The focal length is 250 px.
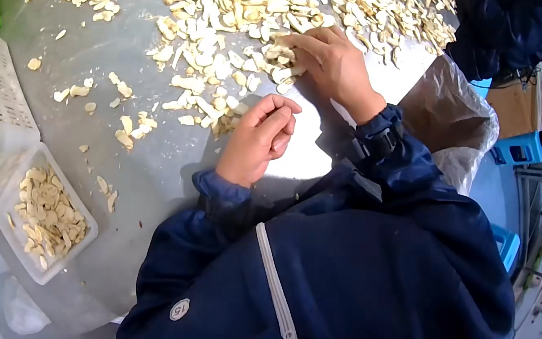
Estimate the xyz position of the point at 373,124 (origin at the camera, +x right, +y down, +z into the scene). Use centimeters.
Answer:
(14.5, -5.8, 32.4)

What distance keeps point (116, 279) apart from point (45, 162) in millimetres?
261

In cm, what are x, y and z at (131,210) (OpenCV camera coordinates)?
(-22.6, 7.4, 36.6)

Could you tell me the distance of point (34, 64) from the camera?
29.0 cm

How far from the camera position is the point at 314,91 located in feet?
1.315

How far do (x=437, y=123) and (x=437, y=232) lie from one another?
777 mm

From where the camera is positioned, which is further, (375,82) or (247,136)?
(375,82)

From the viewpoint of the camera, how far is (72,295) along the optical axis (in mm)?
361

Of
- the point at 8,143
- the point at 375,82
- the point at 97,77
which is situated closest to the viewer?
the point at 8,143

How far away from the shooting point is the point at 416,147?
12.74 inches

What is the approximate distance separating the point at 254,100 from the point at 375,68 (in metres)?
0.239

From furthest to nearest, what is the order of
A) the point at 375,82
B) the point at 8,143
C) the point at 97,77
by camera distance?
the point at 375,82
the point at 97,77
the point at 8,143

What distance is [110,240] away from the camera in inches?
14.30

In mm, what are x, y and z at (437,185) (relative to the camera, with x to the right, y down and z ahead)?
(241, 29, 301)

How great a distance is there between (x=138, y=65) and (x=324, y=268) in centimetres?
39.3

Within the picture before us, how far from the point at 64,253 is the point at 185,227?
0.276 metres

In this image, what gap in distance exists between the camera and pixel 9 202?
296 millimetres

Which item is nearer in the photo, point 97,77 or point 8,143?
point 8,143

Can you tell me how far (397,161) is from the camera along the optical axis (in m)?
0.342

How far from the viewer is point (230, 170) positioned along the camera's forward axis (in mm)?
323

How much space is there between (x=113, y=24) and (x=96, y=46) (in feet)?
0.170

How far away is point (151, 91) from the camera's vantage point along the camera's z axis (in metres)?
0.353
